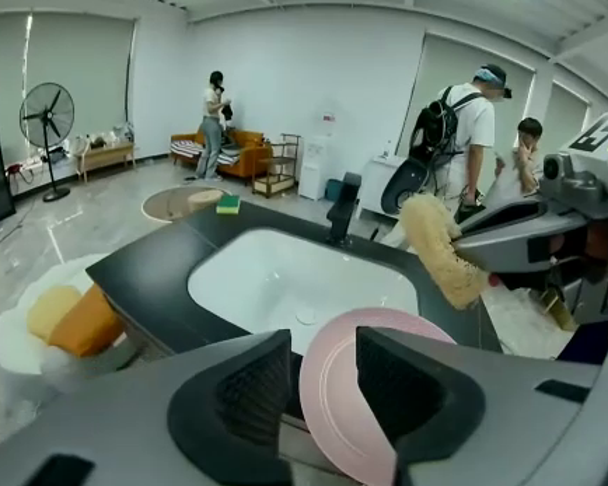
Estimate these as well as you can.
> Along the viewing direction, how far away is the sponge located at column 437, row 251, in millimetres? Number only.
133
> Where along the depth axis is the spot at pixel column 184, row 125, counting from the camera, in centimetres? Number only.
337.8
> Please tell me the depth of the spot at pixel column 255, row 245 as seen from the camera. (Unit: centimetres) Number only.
53.0
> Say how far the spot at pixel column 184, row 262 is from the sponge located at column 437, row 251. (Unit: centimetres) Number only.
40.8
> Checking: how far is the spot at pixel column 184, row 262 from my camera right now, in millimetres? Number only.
380
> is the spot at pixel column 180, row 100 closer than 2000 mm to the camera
no
